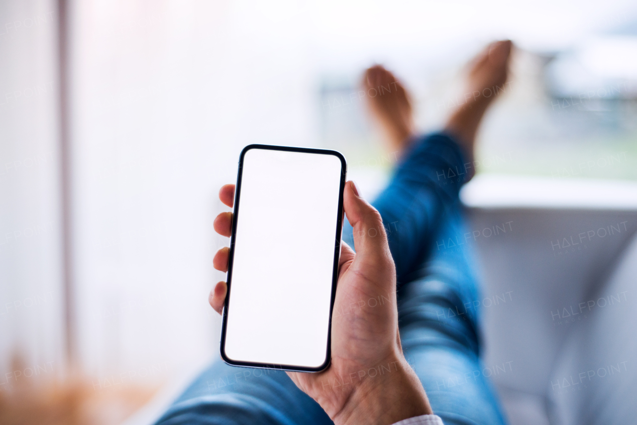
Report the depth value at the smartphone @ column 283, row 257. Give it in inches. about 11 inches
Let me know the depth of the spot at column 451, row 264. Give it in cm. about 40 centimeters
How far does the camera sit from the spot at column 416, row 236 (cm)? about 41 centimeters
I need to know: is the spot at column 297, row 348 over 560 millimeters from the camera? nope
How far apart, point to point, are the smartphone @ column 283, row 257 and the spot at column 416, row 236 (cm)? about 18 centimeters
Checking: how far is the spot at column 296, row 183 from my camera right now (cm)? about 27 centimeters
